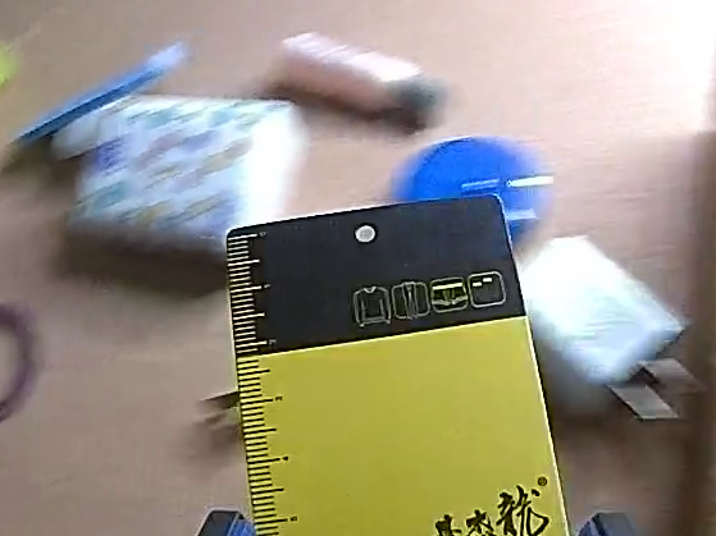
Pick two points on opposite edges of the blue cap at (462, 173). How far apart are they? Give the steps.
Real span ~ 5.0 cm
Edges: (415, 157), (547, 204)
Span in pixels = sqrt((547 - 415)**2 + (204 - 157)**2) = 140 px
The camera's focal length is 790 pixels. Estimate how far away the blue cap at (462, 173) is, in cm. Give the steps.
Depth = focal length * real span / span in pixels = 790 * 5.0 / 140 = 28.2 cm
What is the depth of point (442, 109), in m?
0.310
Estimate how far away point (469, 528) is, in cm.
12.3
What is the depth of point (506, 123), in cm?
30.2
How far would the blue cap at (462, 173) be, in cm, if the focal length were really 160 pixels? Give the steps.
Depth = focal length * real span / span in pixels = 160 * 5.0 / 140 = 5.7 cm
